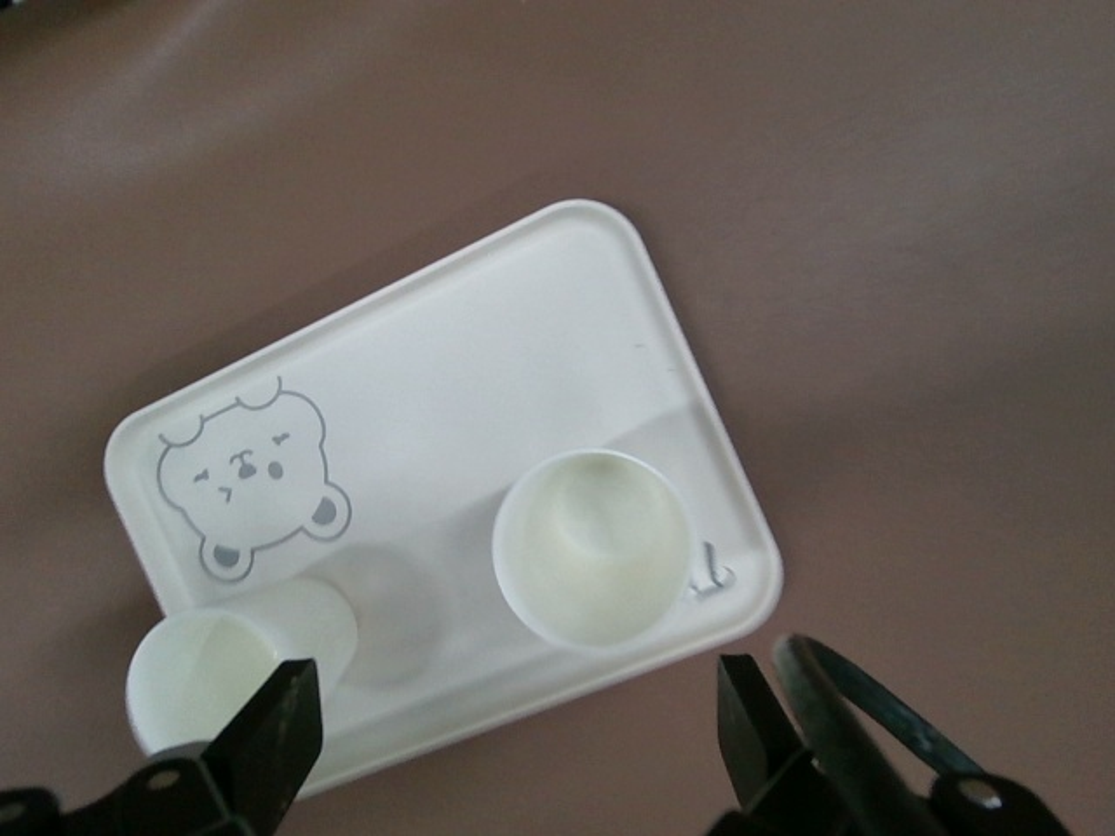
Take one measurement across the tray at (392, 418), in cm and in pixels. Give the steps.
Physical span ≈ 22.3 cm
Edge pixels: (349, 308), (528, 712)
Span in the image = √((528 - 349)² + (712 - 308)²) = 442 px
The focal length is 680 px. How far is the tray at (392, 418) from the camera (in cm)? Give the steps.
Distance from the camera = focal length × physical span / span in the image = 680 × 22.3 / 442 = 34.3 cm
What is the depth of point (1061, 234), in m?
0.296
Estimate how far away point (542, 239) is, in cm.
32.4
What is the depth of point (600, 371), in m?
0.325
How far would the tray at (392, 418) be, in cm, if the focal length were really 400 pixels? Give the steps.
Distance from the camera = focal length × physical span / span in the image = 400 × 22.3 / 442 = 20.2 cm
